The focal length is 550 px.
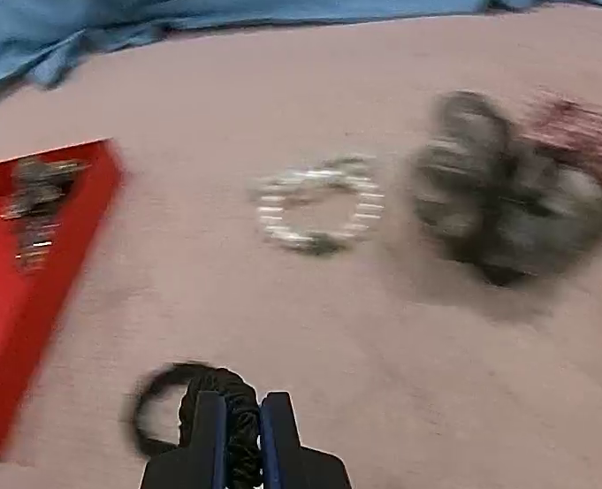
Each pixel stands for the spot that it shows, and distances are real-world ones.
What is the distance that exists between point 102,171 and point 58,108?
0.733ft

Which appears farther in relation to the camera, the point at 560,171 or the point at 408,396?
the point at 560,171

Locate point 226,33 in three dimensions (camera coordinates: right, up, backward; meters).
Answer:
(-0.075, 0.226, -0.544)

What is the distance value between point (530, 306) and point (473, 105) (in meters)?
0.105

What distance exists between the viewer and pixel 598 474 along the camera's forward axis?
0.175m

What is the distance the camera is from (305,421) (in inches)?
8.88

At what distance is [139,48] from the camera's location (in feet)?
1.926

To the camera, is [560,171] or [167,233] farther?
[167,233]

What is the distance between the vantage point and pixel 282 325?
0.267m

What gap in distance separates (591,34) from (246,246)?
0.346m

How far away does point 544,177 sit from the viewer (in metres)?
0.248

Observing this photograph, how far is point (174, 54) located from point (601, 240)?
454 mm

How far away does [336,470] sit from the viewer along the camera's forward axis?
0.300 feet

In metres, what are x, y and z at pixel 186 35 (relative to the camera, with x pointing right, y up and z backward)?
(-0.125, 0.237, -0.571)

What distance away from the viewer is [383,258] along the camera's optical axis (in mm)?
283

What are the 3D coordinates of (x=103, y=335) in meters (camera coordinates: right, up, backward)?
(-0.110, -0.051, -0.286)

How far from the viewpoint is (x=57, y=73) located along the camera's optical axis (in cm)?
56.2

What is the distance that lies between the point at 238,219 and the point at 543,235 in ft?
0.596

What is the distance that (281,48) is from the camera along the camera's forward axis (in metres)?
0.486

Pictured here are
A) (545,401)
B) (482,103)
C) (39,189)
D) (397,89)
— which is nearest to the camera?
(545,401)

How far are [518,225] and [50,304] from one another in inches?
9.93

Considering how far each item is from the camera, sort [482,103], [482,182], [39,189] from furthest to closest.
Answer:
[39,189], [482,103], [482,182]
